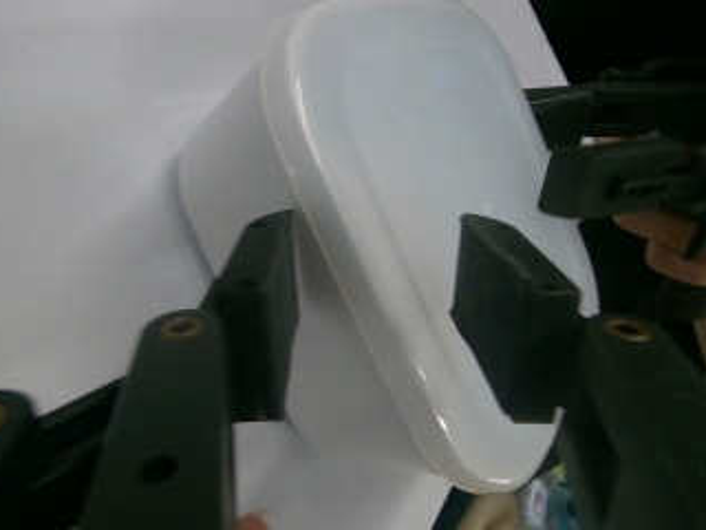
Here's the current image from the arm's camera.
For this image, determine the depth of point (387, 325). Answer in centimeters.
approx. 9.9 centimeters
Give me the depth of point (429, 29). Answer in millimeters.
approx. 130 millimeters
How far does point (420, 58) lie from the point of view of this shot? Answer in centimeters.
approx. 12.1 centimeters
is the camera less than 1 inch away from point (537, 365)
no
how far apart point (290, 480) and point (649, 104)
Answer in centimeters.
approx. 19.5 centimeters
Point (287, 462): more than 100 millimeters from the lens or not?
yes
